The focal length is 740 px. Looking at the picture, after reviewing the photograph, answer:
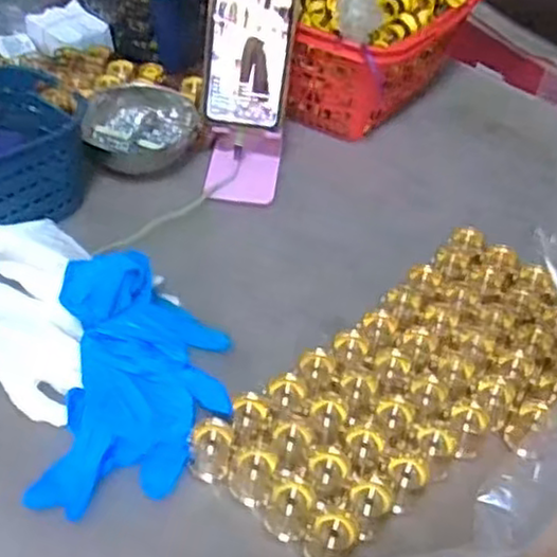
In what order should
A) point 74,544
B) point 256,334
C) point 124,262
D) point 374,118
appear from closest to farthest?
point 74,544, point 124,262, point 256,334, point 374,118

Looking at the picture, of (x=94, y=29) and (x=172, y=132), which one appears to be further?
(x=94, y=29)

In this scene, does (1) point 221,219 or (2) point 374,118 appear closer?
(1) point 221,219

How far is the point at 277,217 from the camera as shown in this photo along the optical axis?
0.69 m

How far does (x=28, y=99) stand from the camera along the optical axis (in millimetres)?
725

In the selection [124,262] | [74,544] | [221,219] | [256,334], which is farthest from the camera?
[221,219]

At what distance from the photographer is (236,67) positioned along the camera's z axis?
0.67m

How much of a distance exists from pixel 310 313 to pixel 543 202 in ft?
0.93

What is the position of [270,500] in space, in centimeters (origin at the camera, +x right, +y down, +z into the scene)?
(-0.5, 13.7, 45.1)

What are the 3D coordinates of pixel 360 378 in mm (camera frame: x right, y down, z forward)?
(58, 70, 517)

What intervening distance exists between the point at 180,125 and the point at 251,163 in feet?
0.26

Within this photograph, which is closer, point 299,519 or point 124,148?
point 299,519

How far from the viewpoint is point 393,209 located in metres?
0.72

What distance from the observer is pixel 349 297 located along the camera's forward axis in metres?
0.65

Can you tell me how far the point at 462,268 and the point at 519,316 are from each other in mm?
62

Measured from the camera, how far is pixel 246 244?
2.173 feet

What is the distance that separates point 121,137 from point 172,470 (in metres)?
0.35

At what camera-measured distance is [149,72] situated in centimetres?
78.4

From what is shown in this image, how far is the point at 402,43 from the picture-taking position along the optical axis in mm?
690

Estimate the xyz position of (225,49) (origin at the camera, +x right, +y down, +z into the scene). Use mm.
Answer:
(-48, -204, 660)

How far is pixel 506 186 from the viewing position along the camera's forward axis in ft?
2.48

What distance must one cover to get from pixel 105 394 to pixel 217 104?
0.31 meters

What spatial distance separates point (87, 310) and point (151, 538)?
6.34 inches
